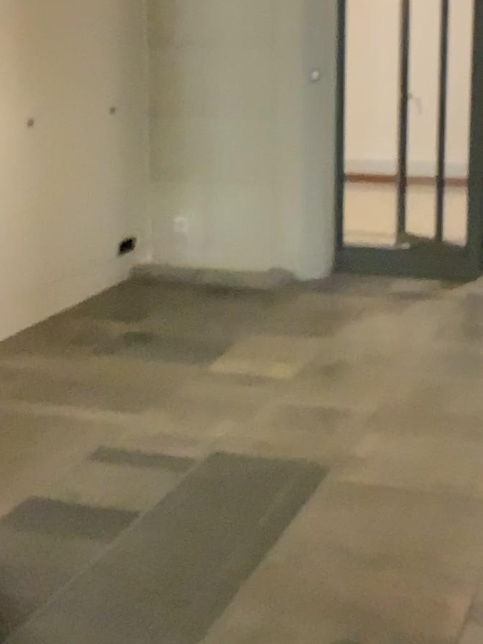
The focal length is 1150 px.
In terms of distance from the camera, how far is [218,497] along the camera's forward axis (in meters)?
3.78

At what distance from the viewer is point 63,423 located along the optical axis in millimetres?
4423

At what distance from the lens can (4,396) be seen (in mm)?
4705

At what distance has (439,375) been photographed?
16.3ft

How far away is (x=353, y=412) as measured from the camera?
453 cm

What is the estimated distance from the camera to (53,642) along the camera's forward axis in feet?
9.75
